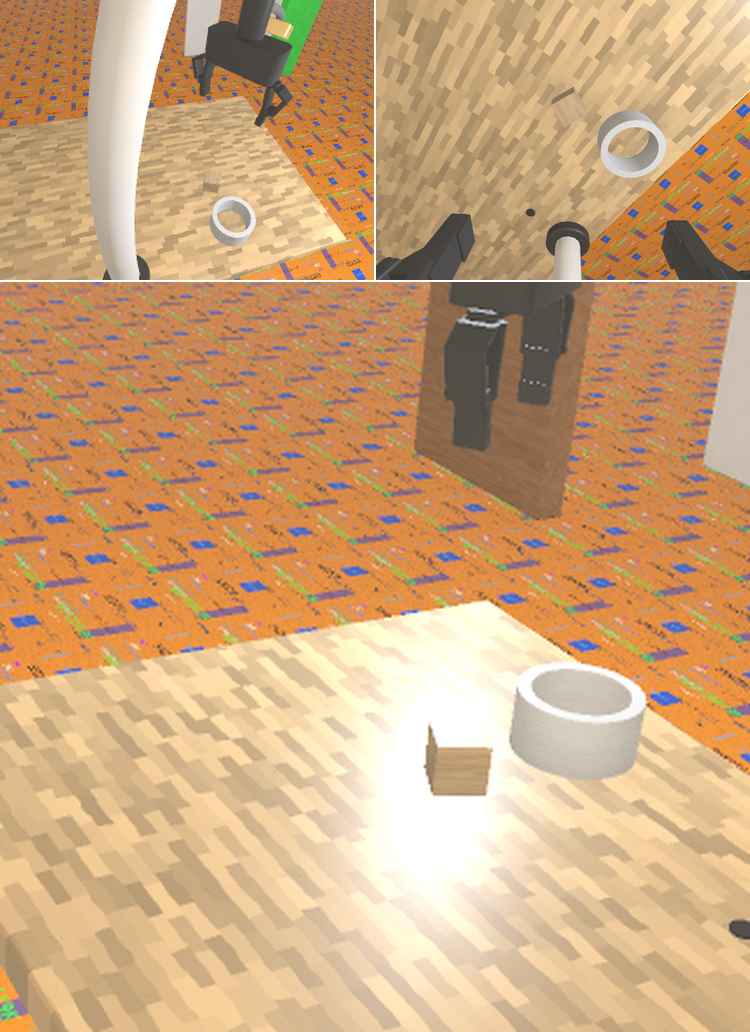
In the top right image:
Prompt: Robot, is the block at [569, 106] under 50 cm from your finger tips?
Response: Yes

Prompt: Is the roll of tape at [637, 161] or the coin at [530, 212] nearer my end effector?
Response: roll of tape

